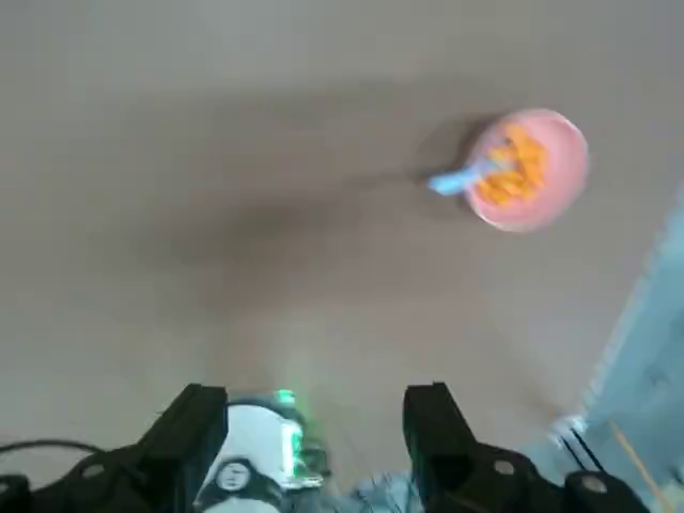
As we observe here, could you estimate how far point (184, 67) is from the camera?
394mm

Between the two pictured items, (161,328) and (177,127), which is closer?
(177,127)

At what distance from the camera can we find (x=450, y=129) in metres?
0.474

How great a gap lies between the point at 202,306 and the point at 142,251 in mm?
103

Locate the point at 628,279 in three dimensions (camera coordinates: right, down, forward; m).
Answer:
(0.453, 0.030, 0.655)

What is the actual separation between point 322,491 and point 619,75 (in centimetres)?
81.9

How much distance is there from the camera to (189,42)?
0.384 m

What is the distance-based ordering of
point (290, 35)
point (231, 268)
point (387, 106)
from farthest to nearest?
point (231, 268), point (387, 106), point (290, 35)

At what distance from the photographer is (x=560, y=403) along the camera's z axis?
31.38 inches

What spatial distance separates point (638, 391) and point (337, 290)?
2.494 m

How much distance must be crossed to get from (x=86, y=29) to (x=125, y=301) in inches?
11.87

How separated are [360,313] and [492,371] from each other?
0.285 meters

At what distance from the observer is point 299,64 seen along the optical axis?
16.18 inches

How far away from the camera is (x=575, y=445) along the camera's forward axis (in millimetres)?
838

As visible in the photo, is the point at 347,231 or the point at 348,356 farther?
the point at 348,356

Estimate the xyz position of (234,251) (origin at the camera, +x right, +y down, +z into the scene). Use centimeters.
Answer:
(-13.5, -1.1, 50.5)

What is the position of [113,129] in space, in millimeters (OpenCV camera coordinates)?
(-232, -131, 411)

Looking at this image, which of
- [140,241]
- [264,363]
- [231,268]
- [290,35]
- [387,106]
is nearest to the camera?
[290,35]

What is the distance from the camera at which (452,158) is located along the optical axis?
493 millimetres

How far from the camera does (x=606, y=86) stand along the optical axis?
48.0cm

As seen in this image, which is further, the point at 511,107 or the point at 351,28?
the point at 511,107

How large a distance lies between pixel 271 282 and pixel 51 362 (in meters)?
0.312

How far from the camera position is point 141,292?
51.2 centimetres
